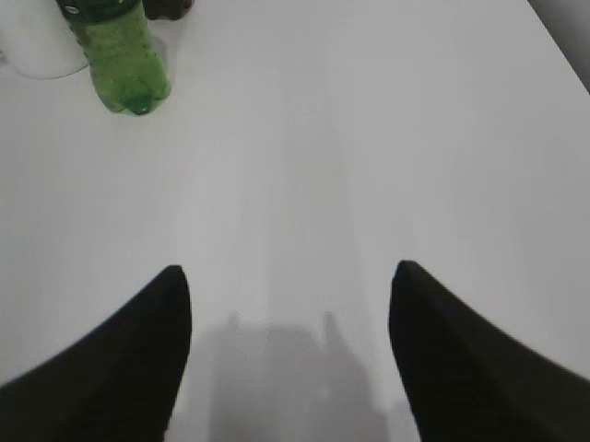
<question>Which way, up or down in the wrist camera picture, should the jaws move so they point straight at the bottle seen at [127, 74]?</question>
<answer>up</answer>
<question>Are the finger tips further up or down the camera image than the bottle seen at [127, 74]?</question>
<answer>down</answer>
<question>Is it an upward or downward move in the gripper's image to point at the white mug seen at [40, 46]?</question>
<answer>up</answer>
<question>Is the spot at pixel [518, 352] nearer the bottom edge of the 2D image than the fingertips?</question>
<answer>yes</answer>
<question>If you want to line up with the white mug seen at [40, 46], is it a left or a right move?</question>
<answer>left</answer>
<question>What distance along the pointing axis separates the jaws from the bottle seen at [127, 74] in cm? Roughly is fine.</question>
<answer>28</answer>
